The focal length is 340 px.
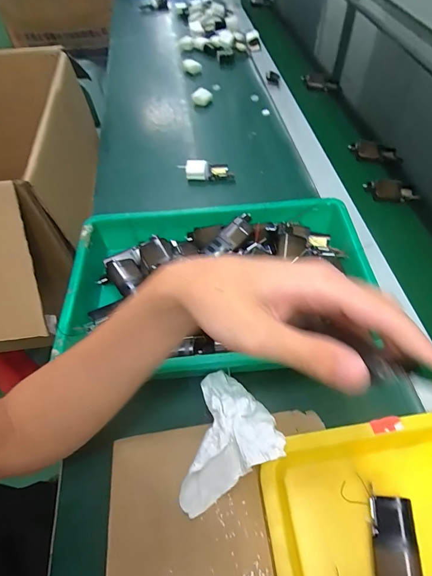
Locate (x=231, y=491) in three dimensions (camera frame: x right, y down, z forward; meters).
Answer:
(0.016, 0.201, 0.321)

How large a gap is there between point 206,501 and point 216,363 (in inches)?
5.12

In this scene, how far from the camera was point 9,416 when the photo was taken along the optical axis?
279 mm

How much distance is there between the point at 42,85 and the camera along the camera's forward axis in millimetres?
727

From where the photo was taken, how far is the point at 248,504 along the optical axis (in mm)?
315

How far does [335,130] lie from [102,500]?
0.87 meters

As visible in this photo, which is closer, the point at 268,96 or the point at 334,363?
the point at 334,363

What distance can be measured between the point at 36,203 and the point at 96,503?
0.35 meters

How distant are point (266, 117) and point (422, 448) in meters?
0.74

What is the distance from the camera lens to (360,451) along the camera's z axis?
323mm

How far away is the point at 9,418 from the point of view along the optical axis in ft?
0.91

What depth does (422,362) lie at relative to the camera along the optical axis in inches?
6.50

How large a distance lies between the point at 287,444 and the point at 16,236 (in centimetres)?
39.7

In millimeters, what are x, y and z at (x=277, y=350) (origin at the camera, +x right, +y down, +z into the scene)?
(33, 34, 175)

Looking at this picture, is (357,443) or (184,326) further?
(357,443)

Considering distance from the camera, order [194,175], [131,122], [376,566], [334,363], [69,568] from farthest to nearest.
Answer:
[131,122] → [194,175] → [69,568] → [376,566] → [334,363]

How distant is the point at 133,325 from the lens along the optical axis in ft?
0.79

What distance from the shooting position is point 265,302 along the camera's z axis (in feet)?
0.60

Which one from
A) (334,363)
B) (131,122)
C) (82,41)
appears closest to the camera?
(334,363)

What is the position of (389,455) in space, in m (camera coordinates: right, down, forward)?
(0.176, 0.169, 0.321)

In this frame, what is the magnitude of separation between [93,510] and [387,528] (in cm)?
27.2

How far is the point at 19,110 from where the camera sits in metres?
0.76

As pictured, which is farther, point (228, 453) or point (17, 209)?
point (17, 209)
